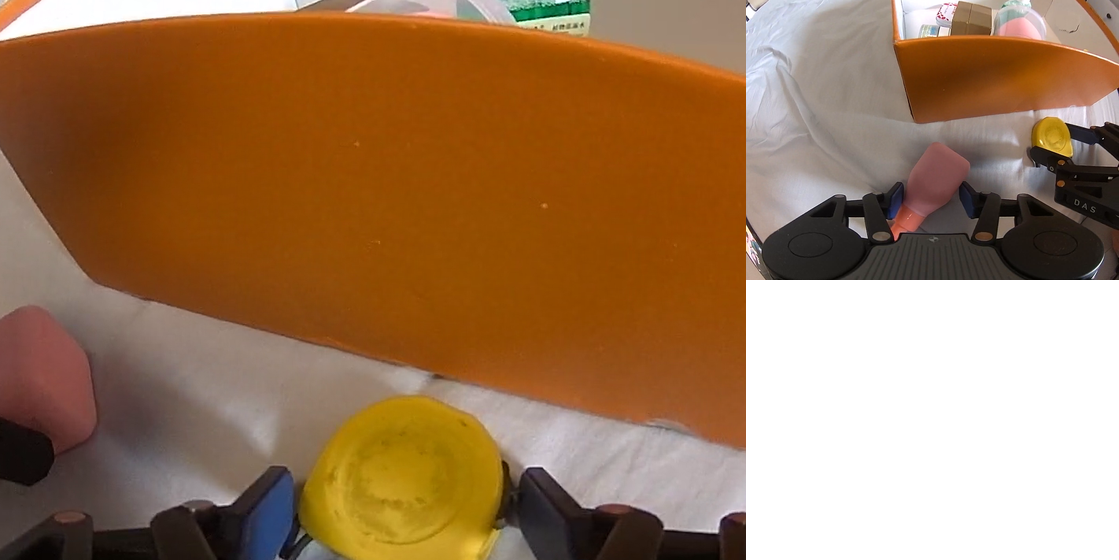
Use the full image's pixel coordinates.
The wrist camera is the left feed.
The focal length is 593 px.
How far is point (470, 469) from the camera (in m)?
0.127
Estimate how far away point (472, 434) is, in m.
0.131
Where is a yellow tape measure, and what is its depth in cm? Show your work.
Location: (409, 495)
Opposite edges: (324, 446), (498, 533)
Size in pixels = sqrt((498 - 324)^2 + (533 - 446)^2) = 195 px
Physical size ≈ 4.4 cm
Distance from the camera = focal length * physical size / size in pixels = 593 * 4.4 / 195 = 13.4 cm
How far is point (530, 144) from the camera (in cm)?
9.7
